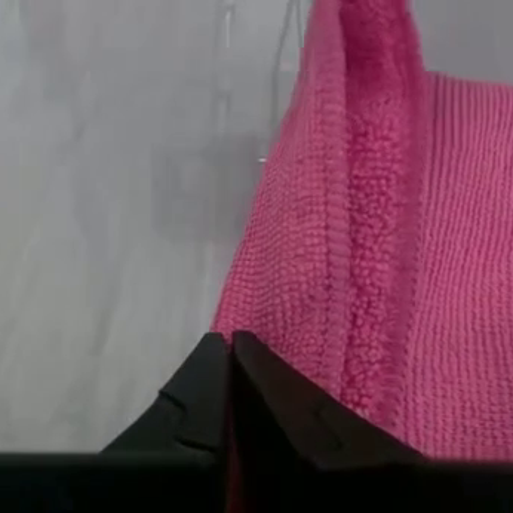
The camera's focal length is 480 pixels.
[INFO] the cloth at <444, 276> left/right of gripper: right
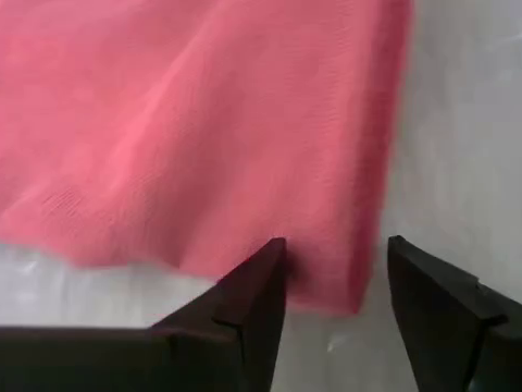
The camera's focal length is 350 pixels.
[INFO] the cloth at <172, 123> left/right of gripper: left
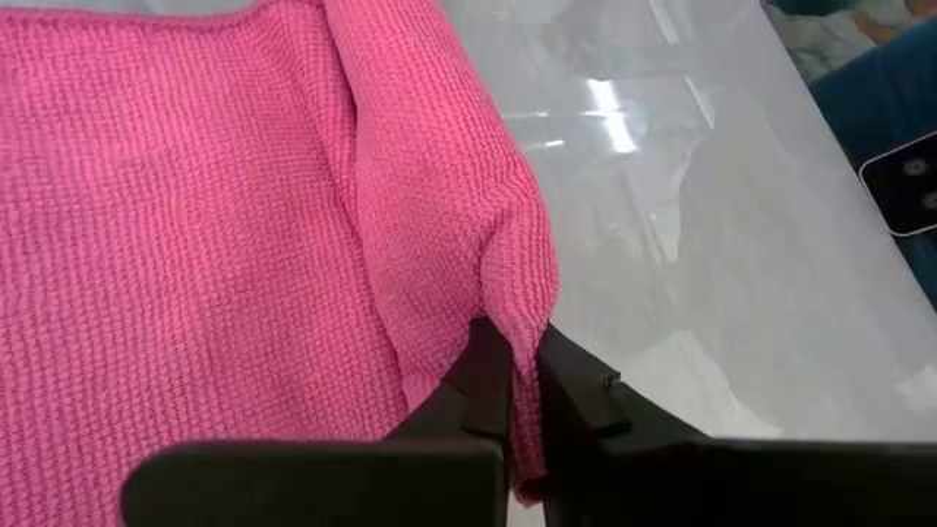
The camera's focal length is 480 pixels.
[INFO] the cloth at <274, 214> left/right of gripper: left
